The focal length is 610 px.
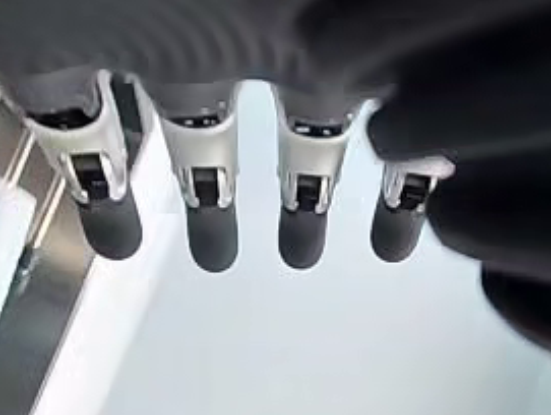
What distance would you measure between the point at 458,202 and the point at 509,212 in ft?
0.033

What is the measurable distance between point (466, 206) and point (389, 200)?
0.093 meters

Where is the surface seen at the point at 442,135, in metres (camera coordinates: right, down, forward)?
(0.020, -0.009, 0.074)

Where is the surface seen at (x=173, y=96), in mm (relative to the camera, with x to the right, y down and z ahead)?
(-17, -18, 116)

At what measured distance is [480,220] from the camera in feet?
0.278

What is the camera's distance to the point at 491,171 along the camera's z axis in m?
0.078

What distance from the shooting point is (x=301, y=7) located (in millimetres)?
77

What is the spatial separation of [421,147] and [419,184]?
0.087 metres

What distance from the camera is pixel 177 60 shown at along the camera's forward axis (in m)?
0.094

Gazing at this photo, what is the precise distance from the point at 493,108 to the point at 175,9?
43 mm

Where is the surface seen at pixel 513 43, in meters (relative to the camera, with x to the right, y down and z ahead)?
(0.023, -0.016, 0.062)

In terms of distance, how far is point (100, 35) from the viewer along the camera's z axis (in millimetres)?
92

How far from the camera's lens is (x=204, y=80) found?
98 mm

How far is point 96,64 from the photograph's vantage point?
97 mm

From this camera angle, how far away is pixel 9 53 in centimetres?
9.9

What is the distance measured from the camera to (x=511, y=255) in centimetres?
8.2

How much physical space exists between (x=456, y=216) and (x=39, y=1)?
2.41 inches
